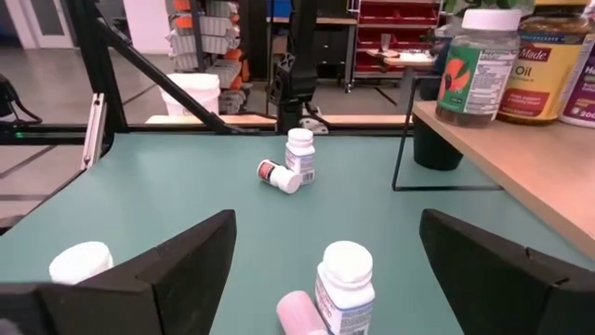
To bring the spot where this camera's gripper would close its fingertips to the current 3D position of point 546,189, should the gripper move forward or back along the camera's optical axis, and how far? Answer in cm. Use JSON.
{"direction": "forward", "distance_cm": 10.9}

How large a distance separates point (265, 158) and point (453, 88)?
34.3cm

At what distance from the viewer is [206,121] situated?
62.2 centimetres

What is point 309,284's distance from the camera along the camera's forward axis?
0.318 metres

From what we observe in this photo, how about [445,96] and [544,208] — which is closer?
[544,208]

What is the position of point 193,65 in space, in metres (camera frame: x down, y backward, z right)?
(-0.842, -2.458, -0.859)

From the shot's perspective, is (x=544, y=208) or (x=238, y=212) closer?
(x=544, y=208)

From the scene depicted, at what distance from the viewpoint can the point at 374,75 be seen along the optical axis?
384.7 cm

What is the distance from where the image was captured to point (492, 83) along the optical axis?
299 mm

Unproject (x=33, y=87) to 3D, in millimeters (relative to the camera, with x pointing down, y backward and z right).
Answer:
(-941, -3448, -3062)

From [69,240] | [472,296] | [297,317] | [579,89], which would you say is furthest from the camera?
[69,240]

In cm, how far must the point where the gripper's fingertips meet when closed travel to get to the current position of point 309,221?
30.6

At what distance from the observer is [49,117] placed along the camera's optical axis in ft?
8.762

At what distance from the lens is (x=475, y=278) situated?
7.7cm

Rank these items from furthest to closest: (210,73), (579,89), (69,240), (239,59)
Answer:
(239,59) → (210,73) → (69,240) → (579,89)

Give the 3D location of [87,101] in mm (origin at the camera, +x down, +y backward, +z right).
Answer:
(-684, -3070, -2170)

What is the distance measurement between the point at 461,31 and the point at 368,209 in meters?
0.248

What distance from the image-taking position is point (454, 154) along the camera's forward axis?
52.7 centimetres

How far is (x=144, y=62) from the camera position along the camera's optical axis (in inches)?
21.75

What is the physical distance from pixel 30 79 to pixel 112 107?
4.415m

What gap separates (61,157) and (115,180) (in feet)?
8.054

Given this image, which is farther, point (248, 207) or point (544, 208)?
point (248, 207)

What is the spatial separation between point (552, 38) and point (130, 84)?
14.172 ft

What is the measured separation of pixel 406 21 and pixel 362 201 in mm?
3798

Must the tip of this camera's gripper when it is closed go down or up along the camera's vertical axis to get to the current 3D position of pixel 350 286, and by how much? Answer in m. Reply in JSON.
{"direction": "down", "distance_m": 0.073}

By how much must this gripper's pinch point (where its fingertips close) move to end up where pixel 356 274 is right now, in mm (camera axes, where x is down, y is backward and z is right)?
(62, -122, 34)

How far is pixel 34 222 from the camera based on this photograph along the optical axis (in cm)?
38.8
